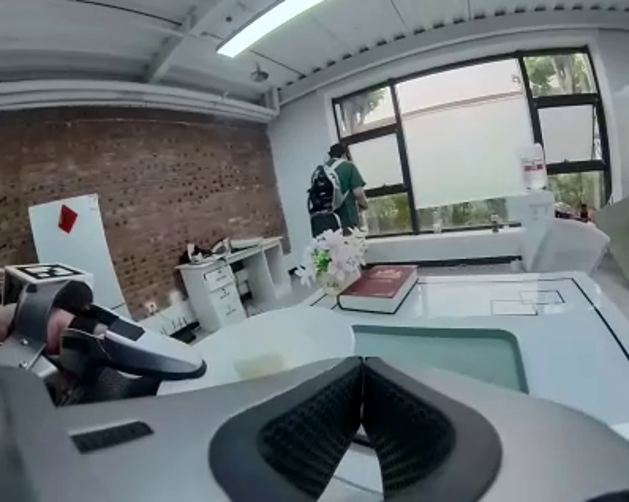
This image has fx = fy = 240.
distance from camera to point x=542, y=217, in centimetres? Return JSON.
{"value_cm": 164.5}

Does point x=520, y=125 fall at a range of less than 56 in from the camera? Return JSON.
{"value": false}

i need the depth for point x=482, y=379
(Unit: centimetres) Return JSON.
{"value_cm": 26.4}

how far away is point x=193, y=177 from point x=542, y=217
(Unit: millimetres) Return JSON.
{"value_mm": 3962}

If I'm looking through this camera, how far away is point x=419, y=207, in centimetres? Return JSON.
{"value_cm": 299.4}

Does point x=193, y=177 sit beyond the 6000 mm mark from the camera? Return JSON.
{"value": false}

